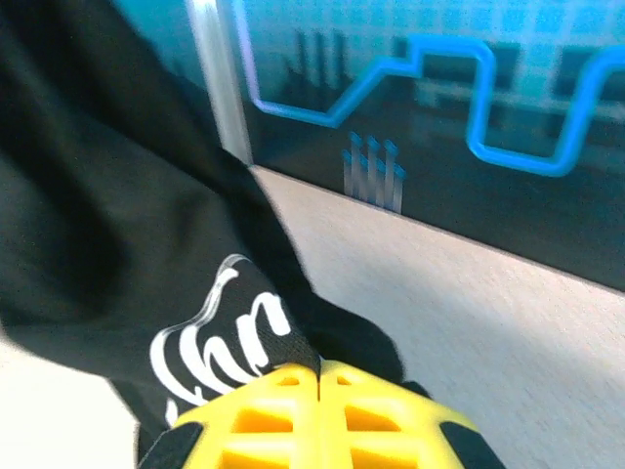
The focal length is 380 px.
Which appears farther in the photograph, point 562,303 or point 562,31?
point 562,303

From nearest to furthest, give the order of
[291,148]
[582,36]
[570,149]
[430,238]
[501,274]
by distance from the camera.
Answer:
[582,36]
[570,149]
[501,274]
[430,238]
[291,148]

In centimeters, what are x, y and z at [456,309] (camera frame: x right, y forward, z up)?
(19.1, 51.1, -9.5)

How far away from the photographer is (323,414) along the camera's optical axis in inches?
2.58

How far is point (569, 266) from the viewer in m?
0.535

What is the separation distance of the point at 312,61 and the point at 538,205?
1.415 ft

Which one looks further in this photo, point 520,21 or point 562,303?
point 562,303

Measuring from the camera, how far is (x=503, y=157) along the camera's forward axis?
0.525 metres

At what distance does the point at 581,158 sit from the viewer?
46.2 centimetres

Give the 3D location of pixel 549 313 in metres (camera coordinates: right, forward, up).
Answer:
(0.305, 0.491, -0.097)

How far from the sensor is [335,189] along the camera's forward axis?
2.561 ft

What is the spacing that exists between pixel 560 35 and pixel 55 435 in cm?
71.4

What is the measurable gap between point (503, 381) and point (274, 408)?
434 mm

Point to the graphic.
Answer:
[225, 352]

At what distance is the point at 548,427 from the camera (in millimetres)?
380

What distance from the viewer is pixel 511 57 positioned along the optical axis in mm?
459

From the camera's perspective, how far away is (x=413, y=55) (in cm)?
53.8

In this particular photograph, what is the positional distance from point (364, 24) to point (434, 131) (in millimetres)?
189
